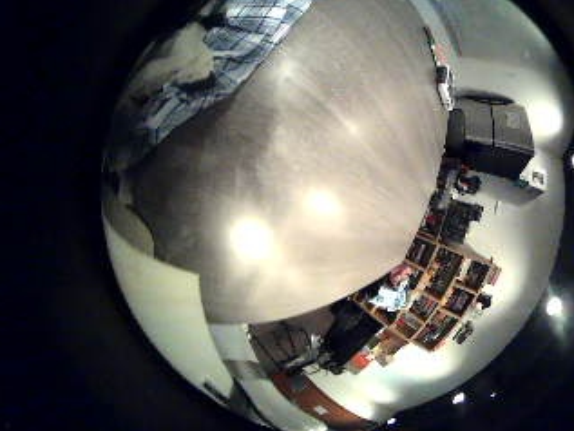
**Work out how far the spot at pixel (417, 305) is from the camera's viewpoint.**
The camera is 1120 millimetres from the spot at pixel (417, 305).

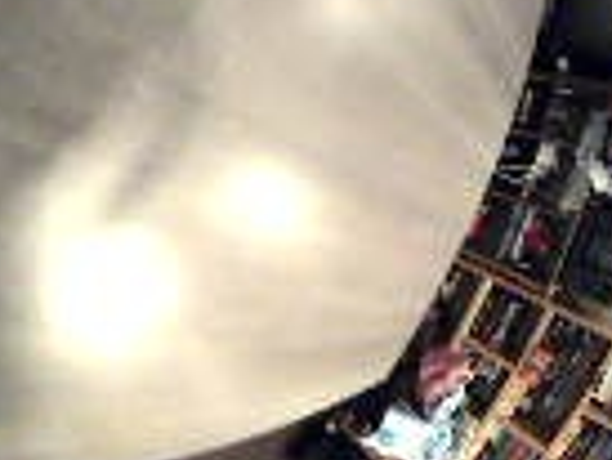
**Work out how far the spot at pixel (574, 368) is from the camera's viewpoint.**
The camera is 1436 millimetres from the spot at pixel (574, 368).

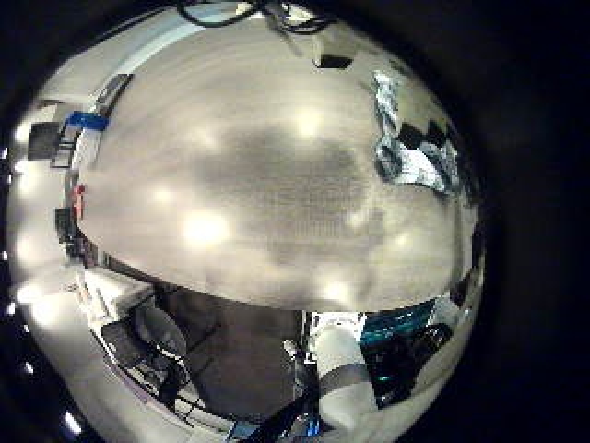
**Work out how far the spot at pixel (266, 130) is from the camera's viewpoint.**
The camera is 160 millimetres from the spot at pixel (266, 130).

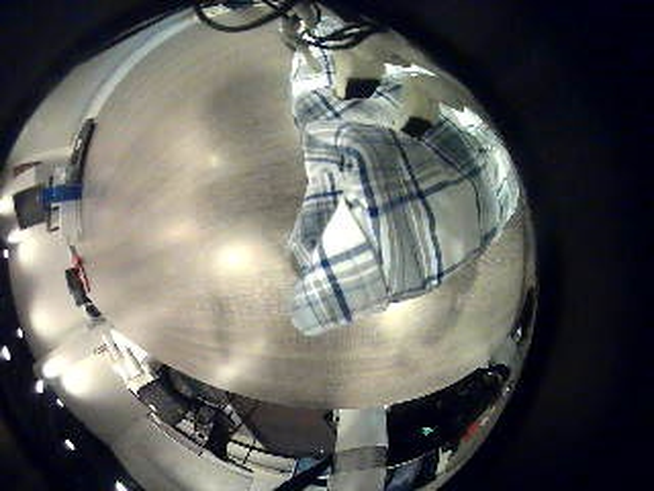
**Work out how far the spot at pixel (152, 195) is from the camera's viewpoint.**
The camera is 146 millimetres from the spot at pixel (152, 195).

